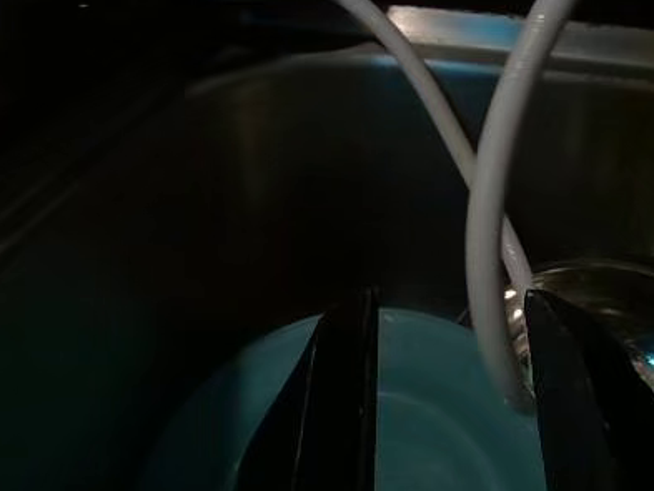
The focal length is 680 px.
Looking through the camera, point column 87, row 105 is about 283mm away.
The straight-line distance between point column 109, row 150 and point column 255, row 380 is 136mm.
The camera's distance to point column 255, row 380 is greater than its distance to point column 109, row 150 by 63mm.
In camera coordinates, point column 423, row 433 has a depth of 310mm.
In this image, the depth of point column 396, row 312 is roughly 333mm.
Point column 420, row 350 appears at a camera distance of 321mm.
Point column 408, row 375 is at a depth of 321mm.
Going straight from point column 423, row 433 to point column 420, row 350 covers 38mm.
